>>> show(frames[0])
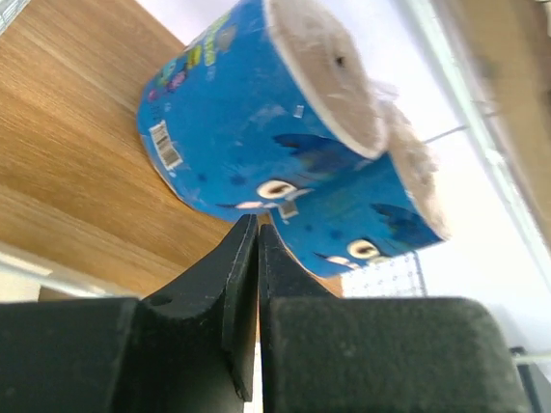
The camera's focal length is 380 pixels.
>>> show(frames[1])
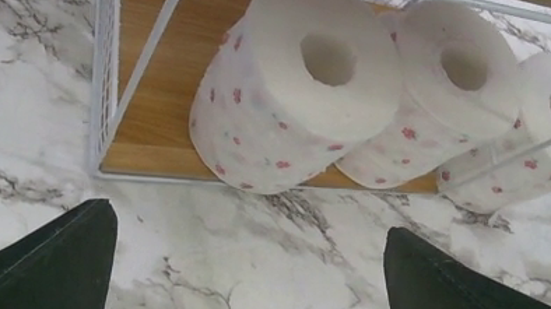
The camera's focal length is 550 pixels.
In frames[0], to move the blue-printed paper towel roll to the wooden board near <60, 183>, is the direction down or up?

down

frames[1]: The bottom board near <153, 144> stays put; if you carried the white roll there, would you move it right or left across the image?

left

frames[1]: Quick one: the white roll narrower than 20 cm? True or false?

true

